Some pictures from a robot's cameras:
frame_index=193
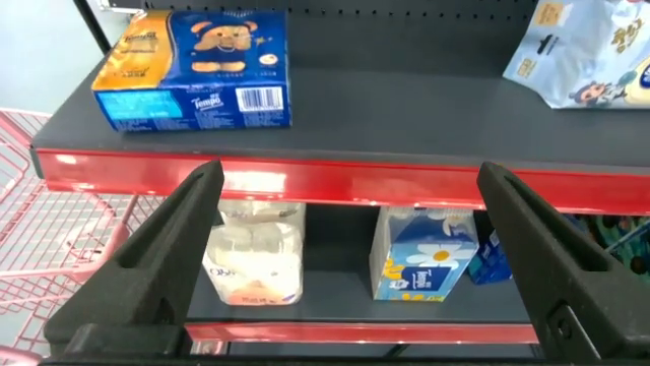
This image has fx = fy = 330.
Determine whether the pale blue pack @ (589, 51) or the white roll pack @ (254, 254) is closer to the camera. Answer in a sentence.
Of the pale blue pack @ (589, 51) and the white roll pack @ (254, 254), the one in front from the camera's view is the pale blue pack.

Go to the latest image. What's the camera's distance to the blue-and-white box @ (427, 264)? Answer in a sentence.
In camera coordinates, the blue-and-white box @ (427, 264) has a depth of 0.526 m.

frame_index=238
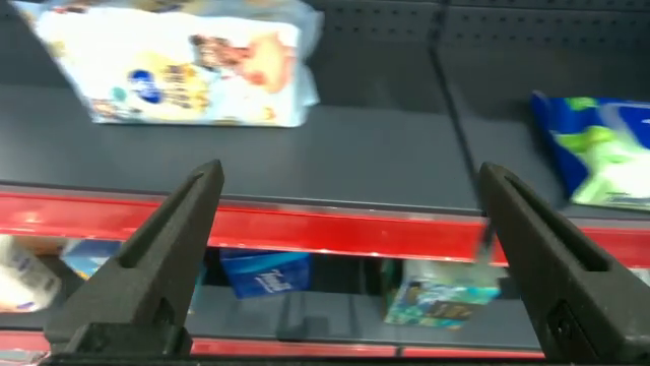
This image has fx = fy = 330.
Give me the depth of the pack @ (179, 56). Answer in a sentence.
Looking through the camera, the pack @ (179, 56) is about 0.276 m away.

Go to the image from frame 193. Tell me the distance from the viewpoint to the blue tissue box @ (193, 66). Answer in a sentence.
Seen from the camera, the blue tissue box @ (193, 66) lies at a depth of 0.281 m.

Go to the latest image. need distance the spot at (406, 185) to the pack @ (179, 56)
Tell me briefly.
Straight-line distance, the spot at (406, 185) to the pack @ (179, 56): 0.224 m.

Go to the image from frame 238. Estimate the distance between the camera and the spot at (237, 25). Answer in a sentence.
Measured from the camera, the spot at (237, 25) is 0.262 m away.

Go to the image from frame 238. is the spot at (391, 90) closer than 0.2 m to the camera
nope

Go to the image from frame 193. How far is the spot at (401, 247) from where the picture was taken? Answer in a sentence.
The depth at the spot at (401, 247) is 0.489 m.

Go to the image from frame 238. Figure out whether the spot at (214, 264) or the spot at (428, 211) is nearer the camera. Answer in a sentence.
Measured from the camera, the closer of the spot at (428, 211) and the spot at (214, 264) is the spot at (428, 211).

